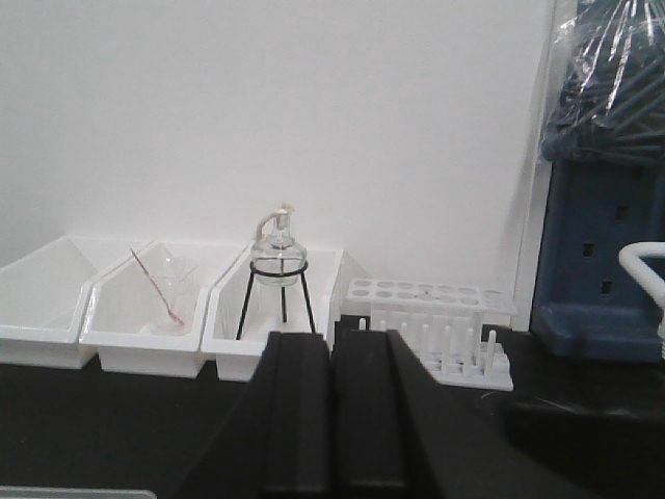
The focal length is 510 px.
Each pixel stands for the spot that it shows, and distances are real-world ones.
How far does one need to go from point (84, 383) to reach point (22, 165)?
40.6cm

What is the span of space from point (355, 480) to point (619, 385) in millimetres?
725

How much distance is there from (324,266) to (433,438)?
73.8 centimetres

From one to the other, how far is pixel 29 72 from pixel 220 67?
307mm

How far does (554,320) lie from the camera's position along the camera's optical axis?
0.742 m

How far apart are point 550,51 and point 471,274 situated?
34.3 centimetres

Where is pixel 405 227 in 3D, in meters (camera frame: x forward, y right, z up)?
(0.807, 0.117, 0.009)

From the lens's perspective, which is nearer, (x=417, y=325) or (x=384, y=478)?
(x=384, y=478)

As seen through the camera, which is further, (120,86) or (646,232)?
(120,86)

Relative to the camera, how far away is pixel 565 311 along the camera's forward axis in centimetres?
76.6

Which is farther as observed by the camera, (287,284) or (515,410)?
(287,284)

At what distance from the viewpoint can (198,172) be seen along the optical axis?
82.1cm

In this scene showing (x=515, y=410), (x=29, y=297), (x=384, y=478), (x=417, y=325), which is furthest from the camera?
(x=29, y=297)

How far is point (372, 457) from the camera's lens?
7.8 centimetres

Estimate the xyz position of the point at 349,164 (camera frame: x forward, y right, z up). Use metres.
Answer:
(0.789, 0.028, 0.105)

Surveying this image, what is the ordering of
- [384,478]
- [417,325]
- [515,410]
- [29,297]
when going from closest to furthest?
[384,478] → [515,410] → [417,325] → [29,297]

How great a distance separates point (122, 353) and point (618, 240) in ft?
2.315

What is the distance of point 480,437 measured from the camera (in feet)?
0.253

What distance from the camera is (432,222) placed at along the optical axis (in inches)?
31.49

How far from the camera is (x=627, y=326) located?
728mm

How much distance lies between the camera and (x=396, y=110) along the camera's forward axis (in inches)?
29.79

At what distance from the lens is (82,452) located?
0.543m

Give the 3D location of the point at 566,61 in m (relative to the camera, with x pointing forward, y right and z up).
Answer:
(0.670, 0.305, 0.223)
